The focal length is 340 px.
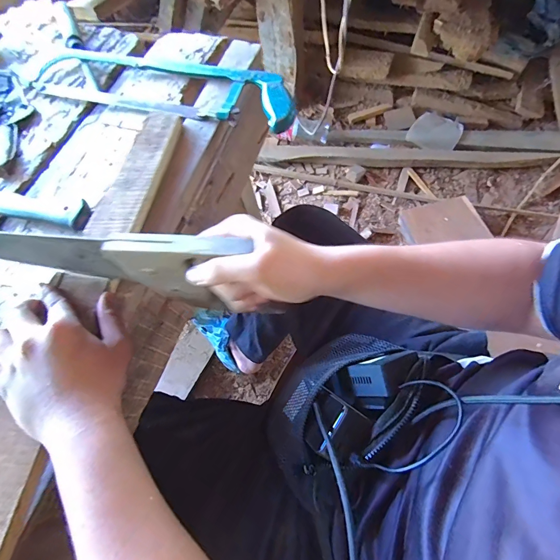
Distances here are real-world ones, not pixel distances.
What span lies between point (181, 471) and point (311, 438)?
15.2 cm

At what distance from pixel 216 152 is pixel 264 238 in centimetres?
26.8

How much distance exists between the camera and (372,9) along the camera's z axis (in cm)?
132.6

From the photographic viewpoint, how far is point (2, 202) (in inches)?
16.86

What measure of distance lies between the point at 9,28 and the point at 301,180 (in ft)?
2.927

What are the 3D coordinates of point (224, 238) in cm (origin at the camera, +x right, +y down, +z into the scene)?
(-4.6, -3.4, 28.4)

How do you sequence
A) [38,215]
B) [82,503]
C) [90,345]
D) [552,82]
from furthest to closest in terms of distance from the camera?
1. [552,82]
2. [38,215]
3. [90,345]
4. [82,503]

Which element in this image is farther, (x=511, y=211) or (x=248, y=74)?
(x=511, y=211)

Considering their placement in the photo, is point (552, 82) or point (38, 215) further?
point (552, 82)

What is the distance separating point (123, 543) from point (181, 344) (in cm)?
74.4

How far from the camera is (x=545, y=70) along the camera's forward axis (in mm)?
1298

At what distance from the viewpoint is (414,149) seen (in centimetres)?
131.4

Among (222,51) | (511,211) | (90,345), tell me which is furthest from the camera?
(511,211)

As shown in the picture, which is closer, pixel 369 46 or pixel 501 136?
pixel 501 136

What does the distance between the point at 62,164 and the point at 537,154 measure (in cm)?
149.9

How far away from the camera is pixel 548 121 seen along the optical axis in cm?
137.0

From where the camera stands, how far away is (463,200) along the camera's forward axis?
113.3 cm

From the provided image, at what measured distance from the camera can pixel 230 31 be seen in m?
1.365

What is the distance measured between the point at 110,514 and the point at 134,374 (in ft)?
0.608

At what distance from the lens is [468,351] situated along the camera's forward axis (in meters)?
0.430

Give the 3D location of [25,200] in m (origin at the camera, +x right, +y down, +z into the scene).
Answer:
(-0.319, -0.099, 0.429)

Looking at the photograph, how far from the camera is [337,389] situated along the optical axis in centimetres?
37.2

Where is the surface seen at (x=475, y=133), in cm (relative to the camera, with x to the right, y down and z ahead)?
(73.0, -54.7, 127.7)
